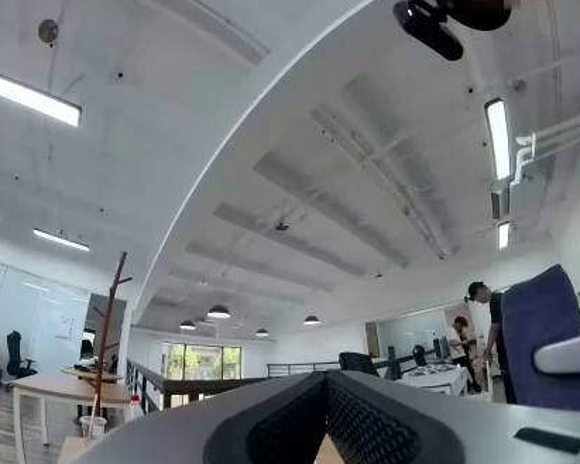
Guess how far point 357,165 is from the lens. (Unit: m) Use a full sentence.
Point 357,165 has a depth from the camera of 2.57 m.
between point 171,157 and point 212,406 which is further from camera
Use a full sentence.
From the camera's viewpoint, the farther of point 171,157 and point 212,406 is point 171,157.
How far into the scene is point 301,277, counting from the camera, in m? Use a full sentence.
From the viewpoint of this photo, point 301,277 is 5.87 m away.
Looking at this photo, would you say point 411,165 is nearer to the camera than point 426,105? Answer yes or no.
no
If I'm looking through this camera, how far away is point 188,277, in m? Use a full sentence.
Point 188,277 appears at a camera distance of 5.18 m.
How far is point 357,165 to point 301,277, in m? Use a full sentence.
The Euclidean distance from point 357,165 to point 301,277 measures 3.95 m.
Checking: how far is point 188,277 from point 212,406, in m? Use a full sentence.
A straight line from point 188,277 to point 212,406 would be 5.81 m long.
